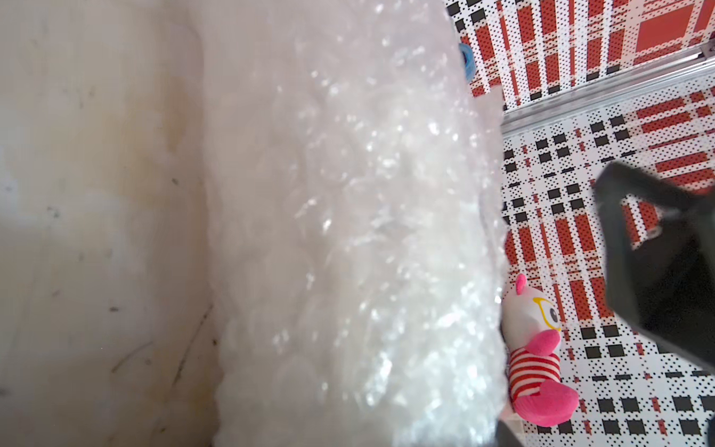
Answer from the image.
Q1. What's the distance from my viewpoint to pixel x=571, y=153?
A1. ~71.8 centimeters

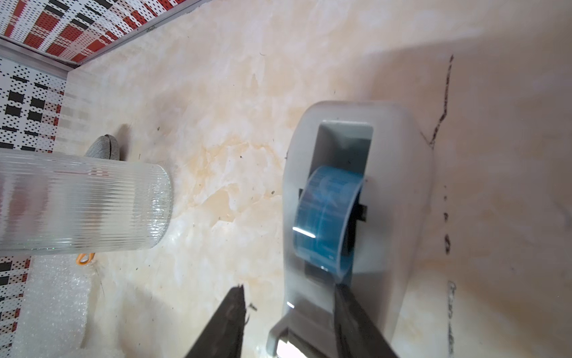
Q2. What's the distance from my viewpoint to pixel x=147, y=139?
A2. ~28.4 centimeters

